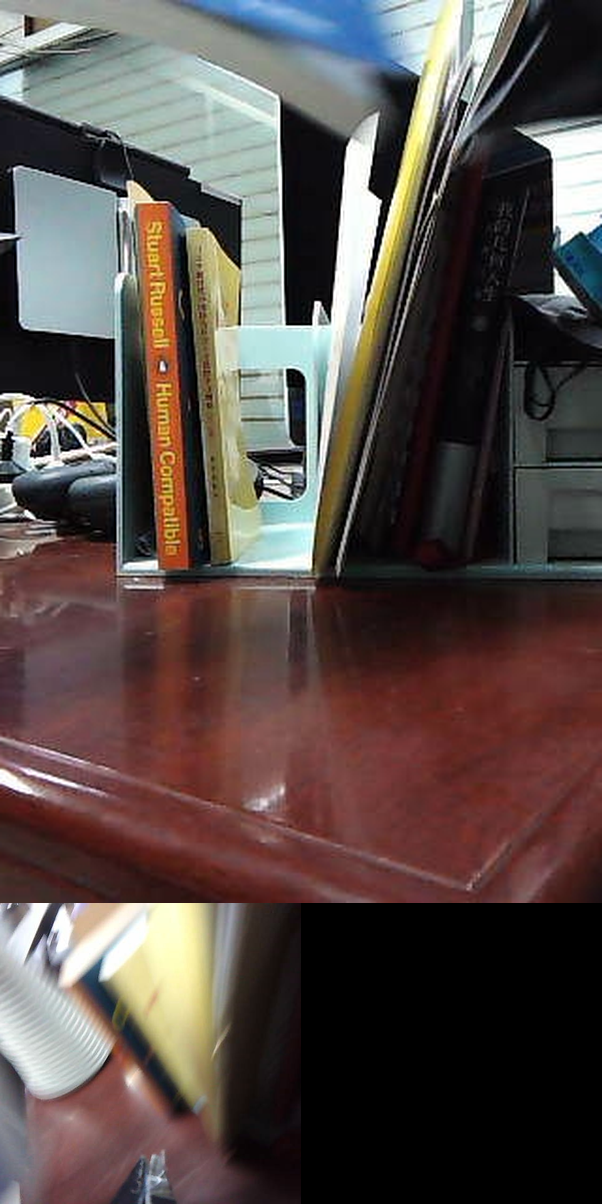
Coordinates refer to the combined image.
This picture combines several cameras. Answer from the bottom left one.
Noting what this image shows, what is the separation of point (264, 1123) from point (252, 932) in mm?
257

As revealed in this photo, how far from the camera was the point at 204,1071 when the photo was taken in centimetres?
18.5

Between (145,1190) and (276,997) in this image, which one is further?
(276,997)

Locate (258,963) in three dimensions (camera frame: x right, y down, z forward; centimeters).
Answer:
(4.9, -4.1, 12.6)

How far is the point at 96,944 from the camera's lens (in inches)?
10.11

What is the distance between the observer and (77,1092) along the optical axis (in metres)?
0.494

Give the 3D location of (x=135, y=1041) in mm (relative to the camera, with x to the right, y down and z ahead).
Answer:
(-15, -12, 295)

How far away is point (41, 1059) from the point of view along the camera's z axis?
1.506ft

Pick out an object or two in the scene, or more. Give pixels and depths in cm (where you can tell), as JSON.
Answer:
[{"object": "yellow book", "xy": [169, 997]}, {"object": "table", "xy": [95, 1148], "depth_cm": 40.2}]

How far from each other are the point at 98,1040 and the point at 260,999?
382 mm

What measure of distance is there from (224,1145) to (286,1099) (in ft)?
0.312

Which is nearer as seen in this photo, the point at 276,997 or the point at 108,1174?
the point at 276,997

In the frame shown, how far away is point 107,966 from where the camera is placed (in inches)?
9.67

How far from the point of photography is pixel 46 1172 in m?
0.411

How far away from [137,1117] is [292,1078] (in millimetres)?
235

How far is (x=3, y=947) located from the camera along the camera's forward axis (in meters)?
0.409

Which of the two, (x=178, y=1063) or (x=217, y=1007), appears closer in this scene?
(x=217, y=1007)

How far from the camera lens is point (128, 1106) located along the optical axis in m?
0.425
